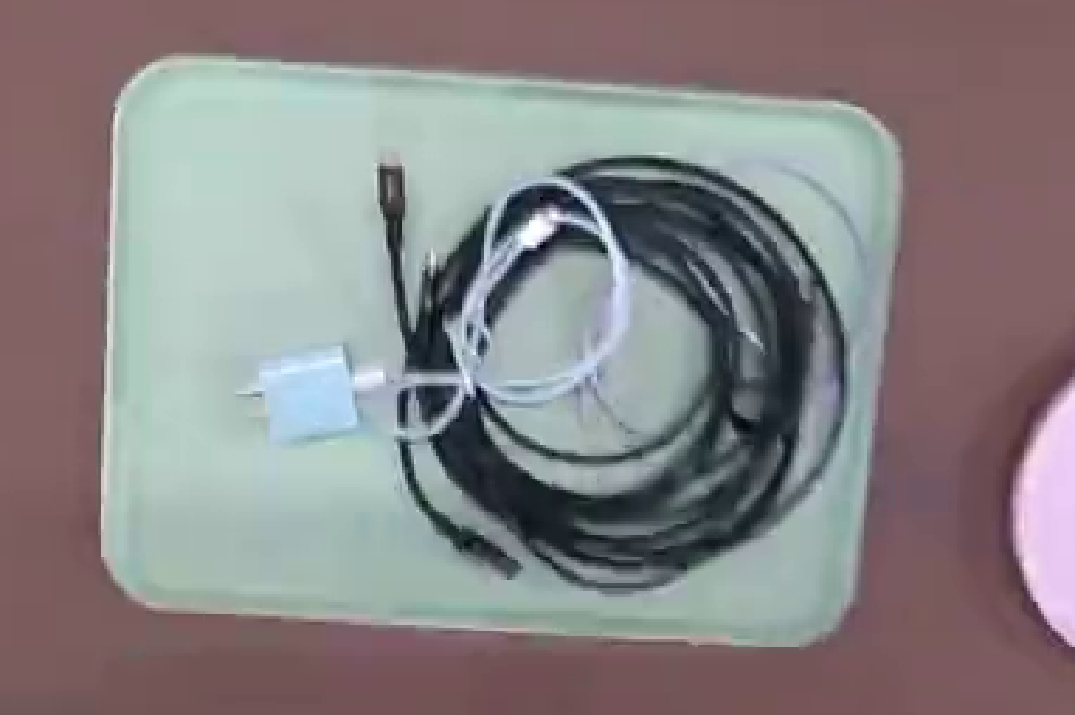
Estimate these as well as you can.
- the green tray real-world length: 38.3 cm
- est. distance the charger near [310, 392] to the green tray near [263, 544]: 8.1 cm
- the green tray - width: 27.0 cm
- depth of the charger: 54.0 cm
